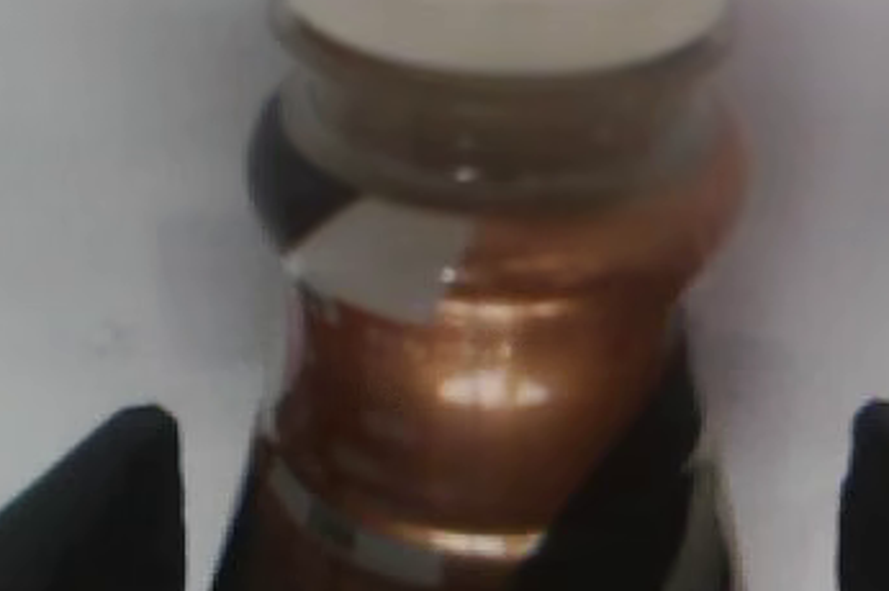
Viewed through the wrist-mounted camera, the bottle at pixel (x=489, y=361) is displaced vertically from the gripper's boresight by 3 centimeters up.
